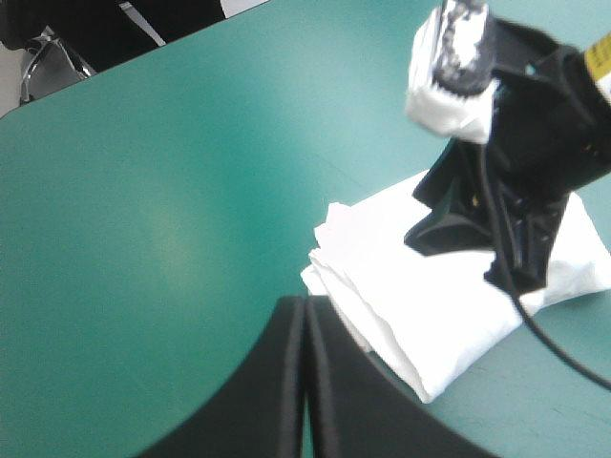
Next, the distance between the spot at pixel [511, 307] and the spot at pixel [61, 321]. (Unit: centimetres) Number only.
45.1
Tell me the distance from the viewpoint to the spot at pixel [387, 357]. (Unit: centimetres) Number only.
41.4
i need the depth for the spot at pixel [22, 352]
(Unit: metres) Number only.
0.509
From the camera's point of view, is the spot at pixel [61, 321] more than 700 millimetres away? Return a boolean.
False
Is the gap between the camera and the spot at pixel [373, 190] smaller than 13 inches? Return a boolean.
False
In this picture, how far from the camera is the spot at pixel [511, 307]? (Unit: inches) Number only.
16.0
